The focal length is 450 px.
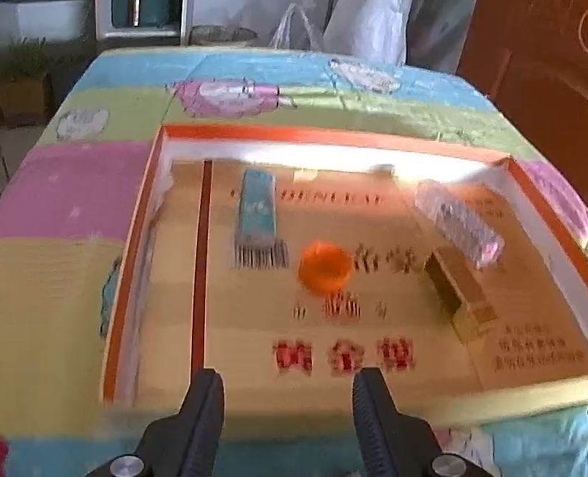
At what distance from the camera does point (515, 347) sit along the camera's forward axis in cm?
24.2

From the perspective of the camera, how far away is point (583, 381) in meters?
0.190

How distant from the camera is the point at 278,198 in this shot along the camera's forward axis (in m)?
0.317

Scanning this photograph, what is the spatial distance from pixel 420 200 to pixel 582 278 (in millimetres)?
136

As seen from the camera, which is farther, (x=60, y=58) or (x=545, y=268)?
(x=60, y=58)

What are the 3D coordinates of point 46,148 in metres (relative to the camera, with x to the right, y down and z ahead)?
(-0.209, -0.079, 0.335)

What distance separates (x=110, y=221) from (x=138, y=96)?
0.694 ft

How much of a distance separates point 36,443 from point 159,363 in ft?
0.239

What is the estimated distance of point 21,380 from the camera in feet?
0.598

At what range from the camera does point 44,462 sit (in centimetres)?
15.6

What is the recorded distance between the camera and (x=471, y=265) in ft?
0.943

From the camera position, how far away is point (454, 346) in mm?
238

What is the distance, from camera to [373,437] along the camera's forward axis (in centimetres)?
8.9

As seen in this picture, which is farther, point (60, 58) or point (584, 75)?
point (60, 58)

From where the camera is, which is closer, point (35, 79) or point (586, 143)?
point (586, 143)

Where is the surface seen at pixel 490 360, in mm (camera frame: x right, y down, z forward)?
(113, 68, 233)

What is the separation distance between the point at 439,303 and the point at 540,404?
8.7 centimetres
